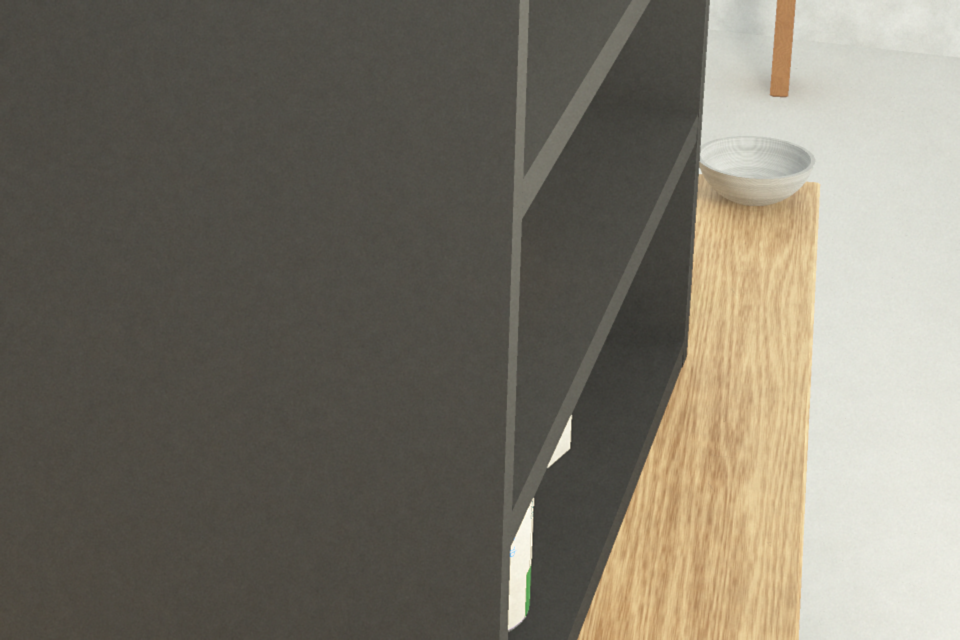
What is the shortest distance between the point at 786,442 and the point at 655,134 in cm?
19.3

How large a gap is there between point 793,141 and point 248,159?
3.099m

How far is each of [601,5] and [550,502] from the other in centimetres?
30.0

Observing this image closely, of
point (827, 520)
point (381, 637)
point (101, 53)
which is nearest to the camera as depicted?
point (101, 53)

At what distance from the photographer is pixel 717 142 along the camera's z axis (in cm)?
183.8

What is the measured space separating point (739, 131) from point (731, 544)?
9.012ft

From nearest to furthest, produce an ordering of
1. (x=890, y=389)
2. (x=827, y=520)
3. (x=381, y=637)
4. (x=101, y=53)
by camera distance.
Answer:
(x=101, y=53) < (x=381, y=637) < (x=827, y=520) < (x=890, y=389)

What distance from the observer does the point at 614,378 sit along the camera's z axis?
4.959ft

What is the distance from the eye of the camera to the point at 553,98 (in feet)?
3.551

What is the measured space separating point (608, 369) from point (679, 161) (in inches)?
5.81

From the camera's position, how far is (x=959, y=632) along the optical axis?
2.715 metres

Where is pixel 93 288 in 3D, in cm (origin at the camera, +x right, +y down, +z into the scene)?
(-15.7, -1.3, 104.0)

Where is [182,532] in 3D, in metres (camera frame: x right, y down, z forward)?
(-0.125, 0.089, 1.079)

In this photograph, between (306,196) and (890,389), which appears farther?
(890,389)

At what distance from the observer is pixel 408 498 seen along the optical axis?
1.046 meters

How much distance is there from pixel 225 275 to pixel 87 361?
0.076 meters

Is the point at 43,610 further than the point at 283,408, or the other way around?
the point at 43,610

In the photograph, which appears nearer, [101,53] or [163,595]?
[101,53]

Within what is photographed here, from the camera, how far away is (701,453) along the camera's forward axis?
1.464 m

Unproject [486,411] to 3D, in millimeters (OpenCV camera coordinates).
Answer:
(3, 36, 1021)

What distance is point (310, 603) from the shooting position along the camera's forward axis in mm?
1078

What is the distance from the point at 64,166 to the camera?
102.1 cm

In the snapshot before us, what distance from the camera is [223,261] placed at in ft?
3.351
